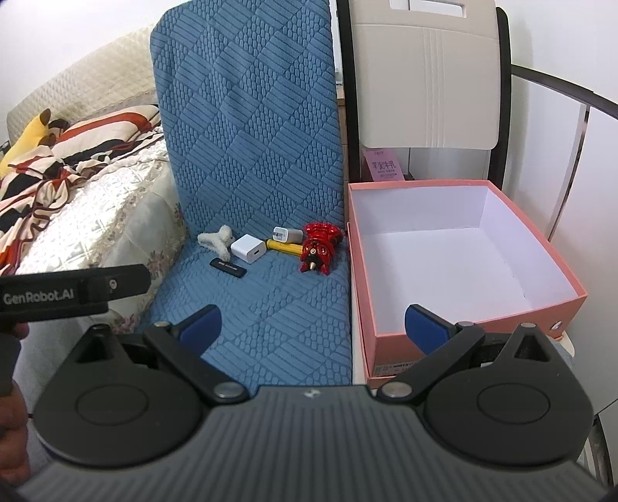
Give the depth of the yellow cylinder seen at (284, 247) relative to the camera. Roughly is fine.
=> 0.53 meters
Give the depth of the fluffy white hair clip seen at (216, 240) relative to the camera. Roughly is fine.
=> 0.55 meters
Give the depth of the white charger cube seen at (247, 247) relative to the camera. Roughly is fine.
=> 0.53 meters
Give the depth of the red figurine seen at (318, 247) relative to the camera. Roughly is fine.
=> 0.48 meters
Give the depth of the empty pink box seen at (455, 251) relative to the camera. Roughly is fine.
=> 0.47 meters
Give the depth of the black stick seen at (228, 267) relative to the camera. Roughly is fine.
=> 0.51 meters
